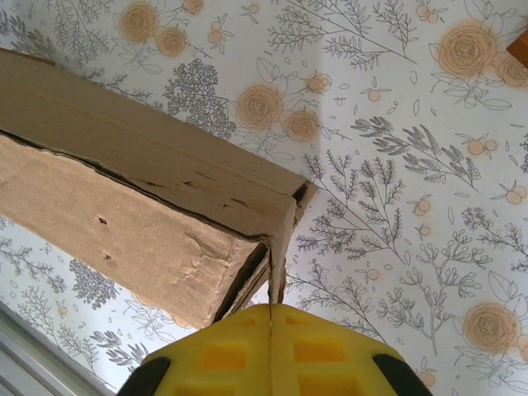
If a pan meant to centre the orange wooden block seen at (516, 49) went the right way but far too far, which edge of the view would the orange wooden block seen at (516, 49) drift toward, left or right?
left
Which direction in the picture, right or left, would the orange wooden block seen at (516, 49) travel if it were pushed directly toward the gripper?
left
